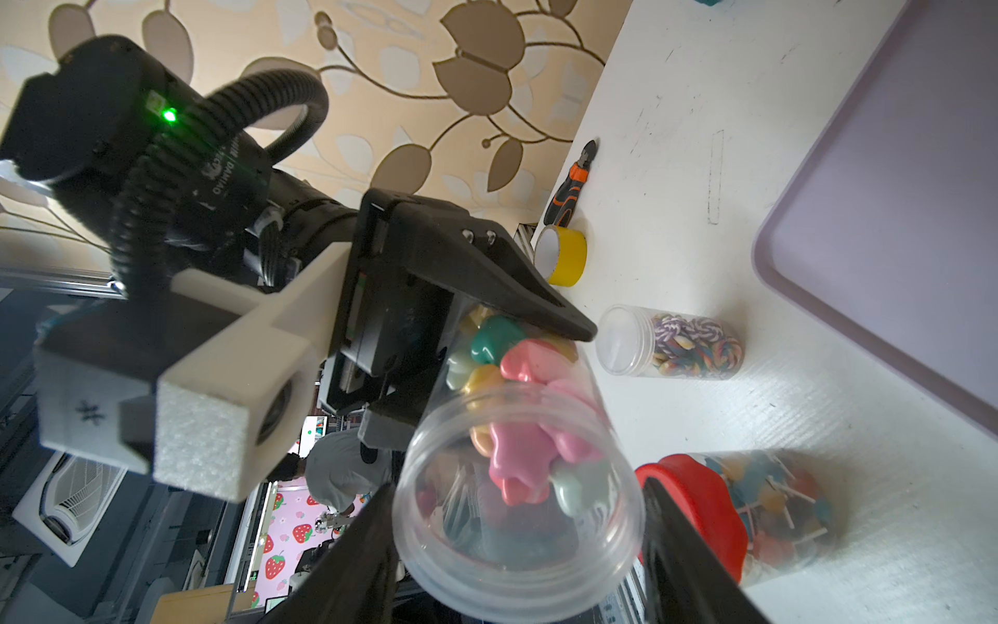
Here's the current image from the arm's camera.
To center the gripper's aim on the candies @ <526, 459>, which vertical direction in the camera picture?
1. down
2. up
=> 2. up
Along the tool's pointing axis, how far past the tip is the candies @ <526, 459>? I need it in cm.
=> 0.5 centimetres.
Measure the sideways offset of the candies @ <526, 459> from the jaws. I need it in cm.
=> 0.5 centimetres right.
